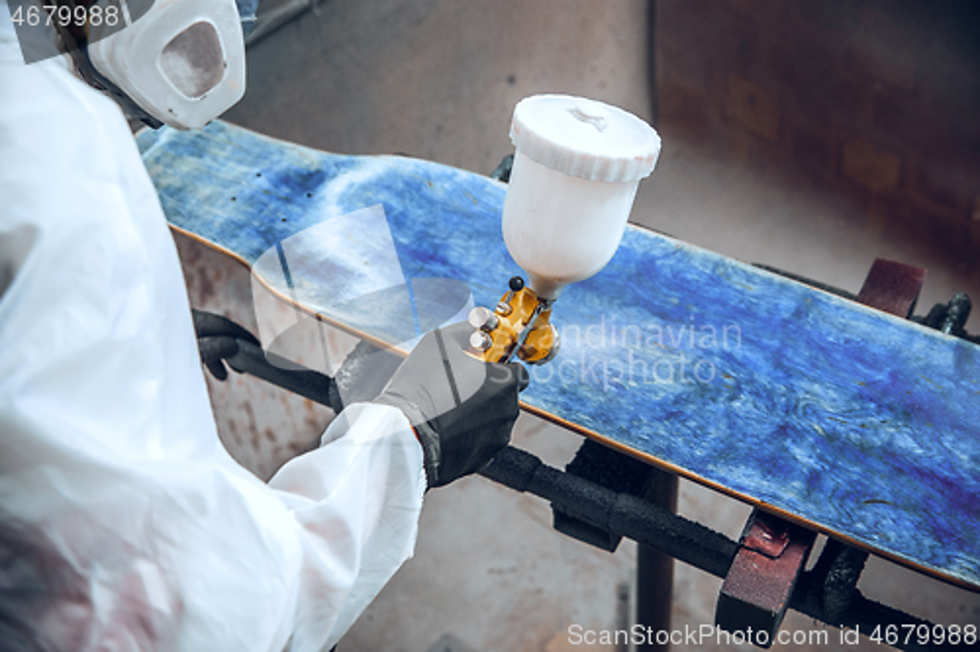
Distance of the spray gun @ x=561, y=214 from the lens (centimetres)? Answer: About 68 cm.
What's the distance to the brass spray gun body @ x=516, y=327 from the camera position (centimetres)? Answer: About 75 cm.
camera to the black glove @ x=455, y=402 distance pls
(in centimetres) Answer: About 71 cm.
